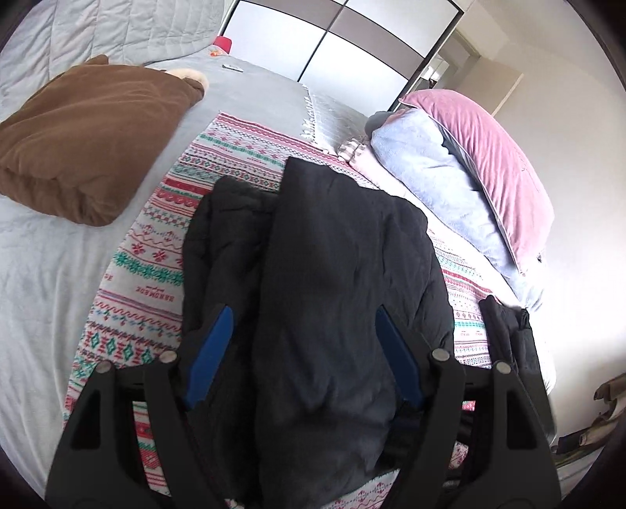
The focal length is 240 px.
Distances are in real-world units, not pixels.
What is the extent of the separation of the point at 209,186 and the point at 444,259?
605 mm

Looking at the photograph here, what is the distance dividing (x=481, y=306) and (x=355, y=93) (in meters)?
2.019

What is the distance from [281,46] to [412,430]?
2289mm

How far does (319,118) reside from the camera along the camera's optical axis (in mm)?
822

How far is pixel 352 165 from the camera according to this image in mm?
615

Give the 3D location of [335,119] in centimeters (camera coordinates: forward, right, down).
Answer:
(92.3, 12.9, -54.9)

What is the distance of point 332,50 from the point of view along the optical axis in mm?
1519

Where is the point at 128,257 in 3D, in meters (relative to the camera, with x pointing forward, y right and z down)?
(0.205, -0.186, 0.009)

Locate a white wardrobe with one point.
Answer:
[333,35]

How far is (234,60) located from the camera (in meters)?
0.984

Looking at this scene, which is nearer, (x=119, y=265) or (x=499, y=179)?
(x=119, y=265)

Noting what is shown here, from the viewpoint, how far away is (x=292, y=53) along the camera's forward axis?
5.026 ft

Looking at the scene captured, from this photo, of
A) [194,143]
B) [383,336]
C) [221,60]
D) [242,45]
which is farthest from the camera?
[242,45]

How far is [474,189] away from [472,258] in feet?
0.696

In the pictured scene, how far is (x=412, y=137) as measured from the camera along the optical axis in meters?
0.521

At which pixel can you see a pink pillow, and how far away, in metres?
(493, 165), 0.496 metres

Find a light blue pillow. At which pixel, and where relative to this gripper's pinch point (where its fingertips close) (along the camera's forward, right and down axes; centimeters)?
(430,176), offset (42.7, 33.3, -22.5)

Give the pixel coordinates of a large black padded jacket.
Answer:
[313,255]

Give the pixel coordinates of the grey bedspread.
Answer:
(35, 274)

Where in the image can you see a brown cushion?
(86, 132)

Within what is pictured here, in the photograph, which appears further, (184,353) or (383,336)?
(383,336)

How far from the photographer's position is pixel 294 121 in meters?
0.676

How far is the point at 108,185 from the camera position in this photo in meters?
0.180
